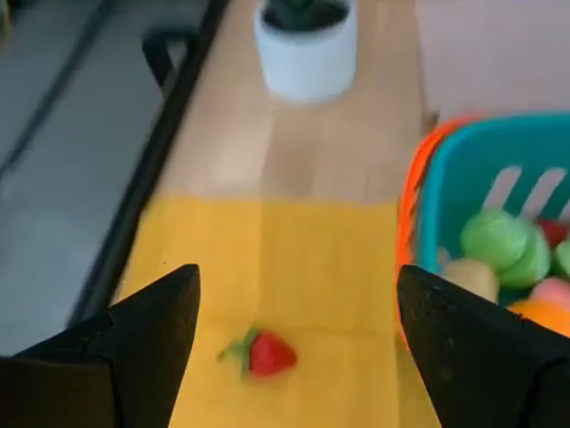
The planar move that aligns the end effector with the orange @ <564, 321> is 16 cm right and 8 cm down.
Relative to the end effector, the red toy strawberry @ <266, 354> falls on the left.
Seen from the wrist camera, the red toy strawberry @ <266, 354> sits off the gripper axis vertically, at 12 cm down.
The depth of the orange @ <564, 321> is 22 cm.
Ignoring sideways offset, the red toy strawberry @ <266, 354> is ahead of the fingertips along the gripper's axis by 12 cm.
